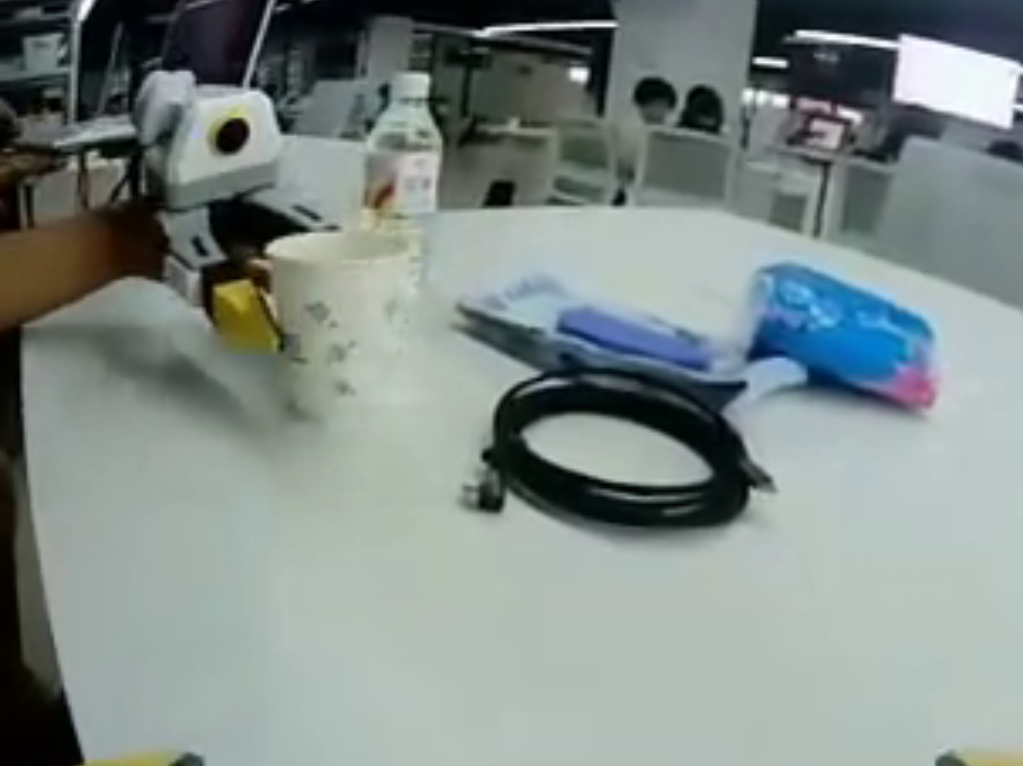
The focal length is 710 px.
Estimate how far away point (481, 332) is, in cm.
47.2
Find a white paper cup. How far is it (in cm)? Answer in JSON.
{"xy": [342, 285], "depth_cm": 31.5}
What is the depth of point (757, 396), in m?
0.42
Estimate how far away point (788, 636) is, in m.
0.23
